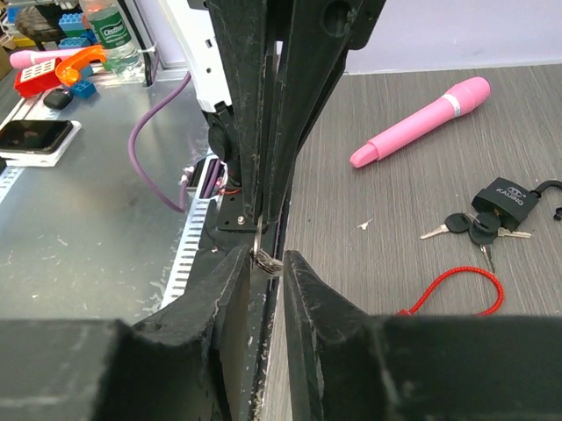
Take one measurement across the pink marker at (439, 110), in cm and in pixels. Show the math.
Actual size ~ 23.4 cm
Endpoints: (350, 158), (489, 84)
Size in the image = sqrt((489 - 350)**2 + (158 - 84)**2) = 157 px
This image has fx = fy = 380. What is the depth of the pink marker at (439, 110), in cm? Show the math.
Distance = focal length * actual size / size in the image = 380 * 23.4 / 157 = 56.6 cm
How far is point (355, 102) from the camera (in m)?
0.629
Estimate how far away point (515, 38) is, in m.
0.651
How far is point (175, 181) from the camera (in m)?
0.585
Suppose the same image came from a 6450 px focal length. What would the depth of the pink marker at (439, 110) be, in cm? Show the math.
Distance = focal length * actual size / size in the image = 6450 * 23.4 / 157 = 961.3 cm
